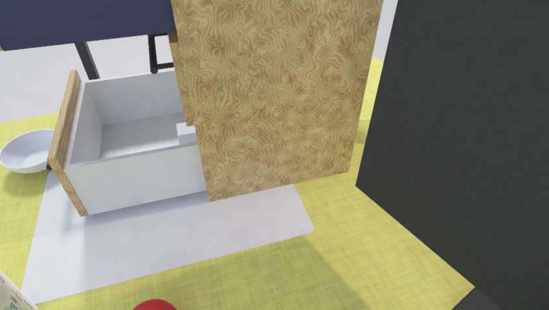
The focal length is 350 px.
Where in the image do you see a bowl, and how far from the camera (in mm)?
[27, 152], 705 mm

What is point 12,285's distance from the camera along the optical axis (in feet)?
1.394

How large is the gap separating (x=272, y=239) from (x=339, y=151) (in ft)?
0.648

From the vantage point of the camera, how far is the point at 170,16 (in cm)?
41.7

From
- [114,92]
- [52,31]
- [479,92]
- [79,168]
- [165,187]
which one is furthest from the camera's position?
[114,92]

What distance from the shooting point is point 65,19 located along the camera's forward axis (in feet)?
1.272

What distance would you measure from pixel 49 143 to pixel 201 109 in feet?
1.394

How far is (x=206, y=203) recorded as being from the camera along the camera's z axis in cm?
61.9

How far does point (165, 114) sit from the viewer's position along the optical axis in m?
0.789

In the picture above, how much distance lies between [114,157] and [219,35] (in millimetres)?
252

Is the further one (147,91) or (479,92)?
(147,91)

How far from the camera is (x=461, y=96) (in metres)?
0.334

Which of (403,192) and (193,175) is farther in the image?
(193,175)

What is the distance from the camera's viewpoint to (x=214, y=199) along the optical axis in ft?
2.038

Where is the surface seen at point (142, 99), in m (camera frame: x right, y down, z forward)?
(-0.279, -0.119, 0.748)

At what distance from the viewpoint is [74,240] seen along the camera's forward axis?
562 millimetres

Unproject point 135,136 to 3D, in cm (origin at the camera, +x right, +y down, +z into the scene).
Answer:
(-28.8, -3.8, 73.2)

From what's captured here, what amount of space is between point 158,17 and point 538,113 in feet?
1.292
